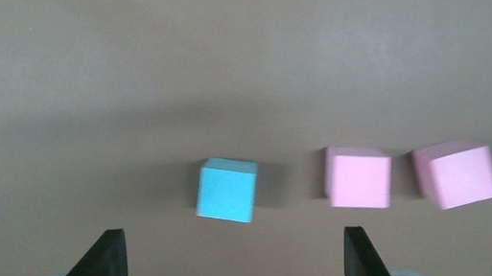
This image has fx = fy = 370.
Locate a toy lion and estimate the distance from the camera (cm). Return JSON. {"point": null, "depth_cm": null}
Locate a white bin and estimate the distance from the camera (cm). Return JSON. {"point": null, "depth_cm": null}
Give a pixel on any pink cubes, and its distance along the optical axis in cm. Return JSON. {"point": [358, 176], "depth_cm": 42.1}
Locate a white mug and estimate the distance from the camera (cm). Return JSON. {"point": null, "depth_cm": null}
